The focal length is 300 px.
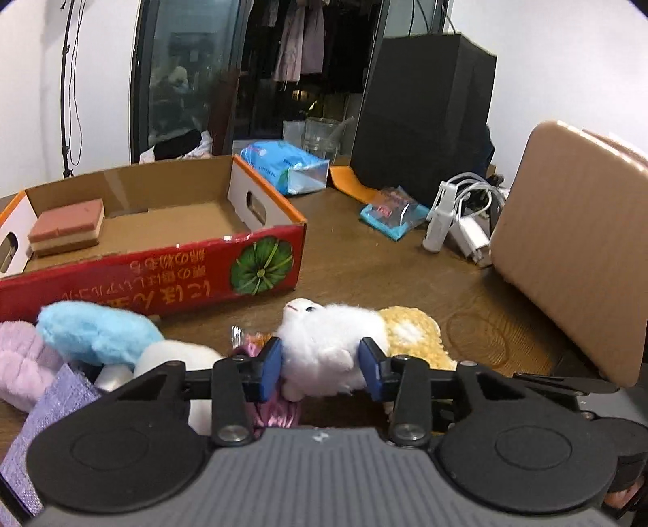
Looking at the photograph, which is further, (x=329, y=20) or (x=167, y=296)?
(x=329, y=20)

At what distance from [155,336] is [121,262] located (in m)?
0.06

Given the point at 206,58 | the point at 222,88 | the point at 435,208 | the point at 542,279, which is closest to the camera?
the point at 542,279

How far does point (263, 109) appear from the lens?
302.1 centimetres

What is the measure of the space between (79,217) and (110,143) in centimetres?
155.8

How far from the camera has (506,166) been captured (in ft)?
6.79

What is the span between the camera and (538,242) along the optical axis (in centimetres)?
30.5

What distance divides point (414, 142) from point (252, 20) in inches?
116.26

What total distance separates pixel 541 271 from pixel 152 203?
525mm

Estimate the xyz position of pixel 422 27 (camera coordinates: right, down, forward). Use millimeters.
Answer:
(840, -2051, 1833)

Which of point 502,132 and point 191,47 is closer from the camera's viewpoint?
point 191,47

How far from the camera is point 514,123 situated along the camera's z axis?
74.34 inches

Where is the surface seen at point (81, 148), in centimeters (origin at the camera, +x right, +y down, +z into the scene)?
(-136.0, -69.1, 119.8)

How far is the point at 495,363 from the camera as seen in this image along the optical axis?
0.818ft

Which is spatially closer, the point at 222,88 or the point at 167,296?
the point at 167,296

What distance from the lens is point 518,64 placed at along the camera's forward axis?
5.530 feet

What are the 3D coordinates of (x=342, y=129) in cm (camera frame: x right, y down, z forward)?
(4.2, -29.5, 58.5)

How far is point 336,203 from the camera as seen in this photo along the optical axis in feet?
1.60

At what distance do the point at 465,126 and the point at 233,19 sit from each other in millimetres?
1758

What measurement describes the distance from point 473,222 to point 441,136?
0.14 meters

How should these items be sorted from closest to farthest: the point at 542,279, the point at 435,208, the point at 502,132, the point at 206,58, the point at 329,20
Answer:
the point at 542,279 → the point at 435,208 → the point at 206,58 → the point at 502,132 → the point at 329,20

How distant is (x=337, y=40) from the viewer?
8.443ft

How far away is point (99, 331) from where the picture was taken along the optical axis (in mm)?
132
